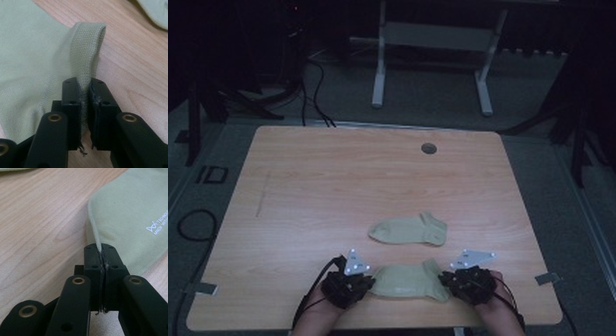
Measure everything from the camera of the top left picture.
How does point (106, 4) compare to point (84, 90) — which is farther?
point (106, 4)

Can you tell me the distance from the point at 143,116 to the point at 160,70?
3.8 centimetres

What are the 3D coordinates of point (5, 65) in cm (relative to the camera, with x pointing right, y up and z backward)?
(-5.1, 1.2, -10.2)

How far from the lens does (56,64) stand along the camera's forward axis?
0.108 metres

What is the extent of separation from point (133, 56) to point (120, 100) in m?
0.037

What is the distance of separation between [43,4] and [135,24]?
8.0cm

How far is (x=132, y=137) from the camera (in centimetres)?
6.2

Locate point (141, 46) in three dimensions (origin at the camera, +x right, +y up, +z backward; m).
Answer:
(0.044, 0.029, -0.133)

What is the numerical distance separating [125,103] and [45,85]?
0.056 m

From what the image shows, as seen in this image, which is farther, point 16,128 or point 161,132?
point 161,132

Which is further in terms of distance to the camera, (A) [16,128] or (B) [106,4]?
(B) [106,4]

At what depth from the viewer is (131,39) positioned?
13.5cm

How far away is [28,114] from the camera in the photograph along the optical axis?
0.300 feet

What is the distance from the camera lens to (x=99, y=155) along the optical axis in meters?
0.103

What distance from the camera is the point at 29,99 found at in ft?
0.307

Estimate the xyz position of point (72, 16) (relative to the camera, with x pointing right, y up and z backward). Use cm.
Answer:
(-1.0, 5.7, -13.9)

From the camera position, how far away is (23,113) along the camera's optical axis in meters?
0.092

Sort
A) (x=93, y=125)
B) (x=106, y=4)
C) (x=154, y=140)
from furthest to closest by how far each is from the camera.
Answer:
1. (x=106, y=4)
2. (x=93, y=125)
3. (x=154, y=140)

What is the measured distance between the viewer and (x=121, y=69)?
12.5 cm

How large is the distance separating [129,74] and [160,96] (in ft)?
0.083

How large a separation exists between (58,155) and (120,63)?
3.58 inches

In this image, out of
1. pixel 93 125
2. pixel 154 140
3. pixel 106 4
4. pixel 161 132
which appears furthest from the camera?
pixel 106 4

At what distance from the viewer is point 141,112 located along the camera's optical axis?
4.51 inches
